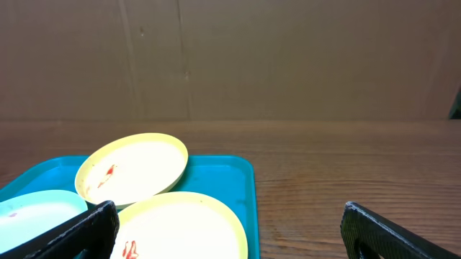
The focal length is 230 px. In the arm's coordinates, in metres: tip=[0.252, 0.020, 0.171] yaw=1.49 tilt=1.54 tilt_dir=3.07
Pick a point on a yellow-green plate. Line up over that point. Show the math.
Yellow-green plate: at (133, 169)
Going straight down, the gripper lands: below the image
Error right in the image ≈ -0.183 m
Error up in the image ≈ 0.274 m
Image right, in the arm's axes = (cos(yaw), sin(yaw)) = (cos(1.49), sin(1.49)) = (0.081, 0.997)
Image up, in the arm's axes = (-sin(yaw), cos(yaw)) = (-0.997, 0.081)
Move = error right × image right + error up × image up = -0.183 × (0.081, 0.997) + 0.274 × (-0.997, 0.081) = (-0.288, -0.160) m
New position = tip + move = (0.252, 0.020) + (-0.288, -0.160) = (-0.036, -0.140) m
Distance to move = √((-0.288)² + (-0.160)²) = 0.329 m
Lined up already (within 0.02 m)? 0.329 ≥ 0.02, so no
